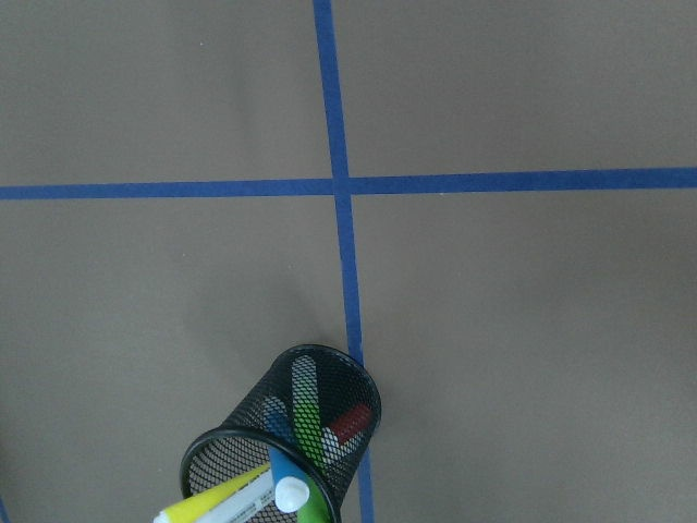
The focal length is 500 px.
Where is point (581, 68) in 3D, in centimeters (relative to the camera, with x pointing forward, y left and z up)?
(23.6, -10.9, 9.0)

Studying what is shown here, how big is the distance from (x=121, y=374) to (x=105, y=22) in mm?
254

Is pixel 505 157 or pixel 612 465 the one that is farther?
pixel 612 465

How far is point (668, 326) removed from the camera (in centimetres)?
26.0

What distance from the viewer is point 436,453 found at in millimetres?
330

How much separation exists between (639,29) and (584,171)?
0.07m

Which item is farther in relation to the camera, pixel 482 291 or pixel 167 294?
pixel 167 294

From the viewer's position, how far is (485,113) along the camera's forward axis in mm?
255

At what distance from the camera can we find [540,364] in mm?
288

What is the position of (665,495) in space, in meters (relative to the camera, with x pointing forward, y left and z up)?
(0.290, -0.184, -0.137)

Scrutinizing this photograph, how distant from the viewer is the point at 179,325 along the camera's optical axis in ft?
1.19

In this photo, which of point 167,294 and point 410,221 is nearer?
point 410,221

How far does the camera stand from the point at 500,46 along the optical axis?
0.24 metres

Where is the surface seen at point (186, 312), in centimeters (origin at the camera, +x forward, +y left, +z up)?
(35.6, 11.5, -3.7)

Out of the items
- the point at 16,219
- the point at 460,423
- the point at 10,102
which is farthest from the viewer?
the point at 16,219

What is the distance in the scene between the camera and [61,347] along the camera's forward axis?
0.41 metres

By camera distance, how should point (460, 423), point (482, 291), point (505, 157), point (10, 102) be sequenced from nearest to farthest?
1. point (505, 157)
2. point (482, 291)
3. point (460, 423)
4. point (10, 102)

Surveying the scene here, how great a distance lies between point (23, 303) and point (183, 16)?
270mm

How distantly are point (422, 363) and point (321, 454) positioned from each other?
0.291 ft

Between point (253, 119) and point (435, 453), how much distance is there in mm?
241

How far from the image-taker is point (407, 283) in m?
0.30

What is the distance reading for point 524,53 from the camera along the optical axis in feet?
0.79

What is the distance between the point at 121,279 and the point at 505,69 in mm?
291
